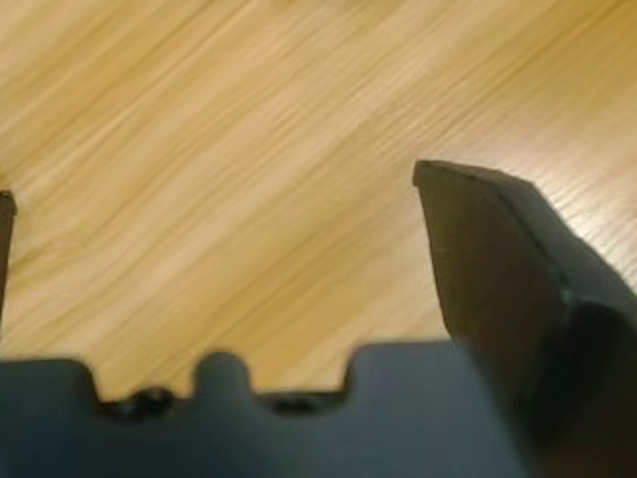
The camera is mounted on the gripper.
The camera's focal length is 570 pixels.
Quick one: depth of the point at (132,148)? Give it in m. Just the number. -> 0.307
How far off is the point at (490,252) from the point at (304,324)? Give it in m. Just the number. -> 0.201
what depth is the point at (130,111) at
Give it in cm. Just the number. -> 31.0
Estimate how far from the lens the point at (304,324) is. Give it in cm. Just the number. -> 29.7
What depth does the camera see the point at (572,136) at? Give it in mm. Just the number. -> 316
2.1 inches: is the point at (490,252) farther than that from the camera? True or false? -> True
